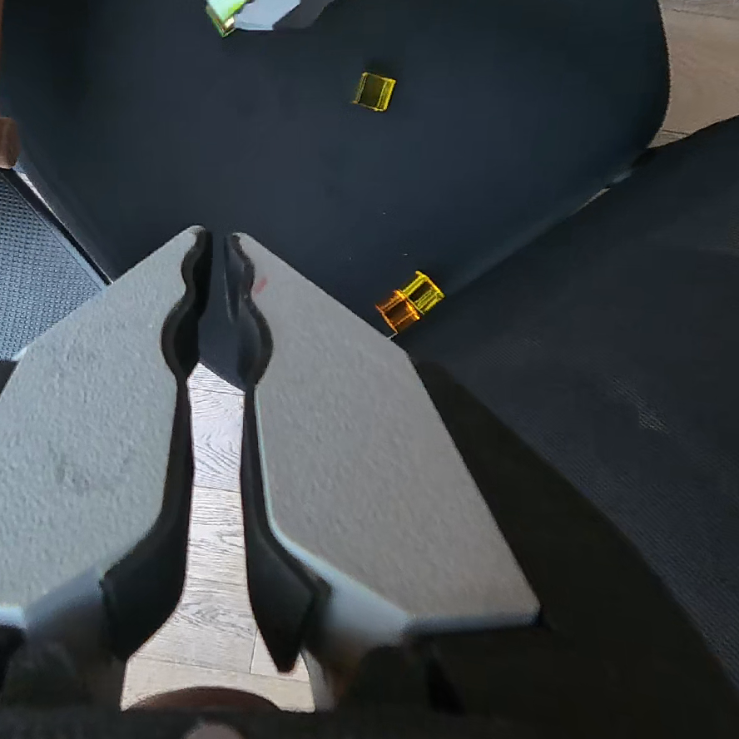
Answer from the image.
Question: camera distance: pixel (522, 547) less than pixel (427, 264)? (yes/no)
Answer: Yes.

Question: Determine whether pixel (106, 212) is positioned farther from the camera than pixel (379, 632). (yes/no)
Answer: Yes.

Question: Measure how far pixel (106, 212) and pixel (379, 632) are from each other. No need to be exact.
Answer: Approx. 0.53m.

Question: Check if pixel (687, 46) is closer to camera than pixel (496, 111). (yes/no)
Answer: No.

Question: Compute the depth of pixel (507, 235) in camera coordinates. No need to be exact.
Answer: Approx. 0.64m.

